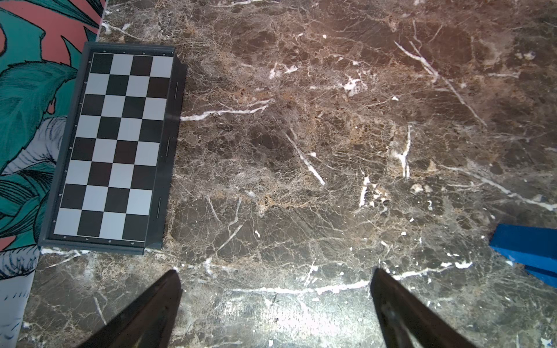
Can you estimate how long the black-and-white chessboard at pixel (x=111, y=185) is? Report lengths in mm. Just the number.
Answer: 245
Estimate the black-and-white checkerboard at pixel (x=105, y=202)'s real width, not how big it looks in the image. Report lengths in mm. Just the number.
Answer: 109
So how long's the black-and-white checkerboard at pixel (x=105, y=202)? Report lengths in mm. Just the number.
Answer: 221
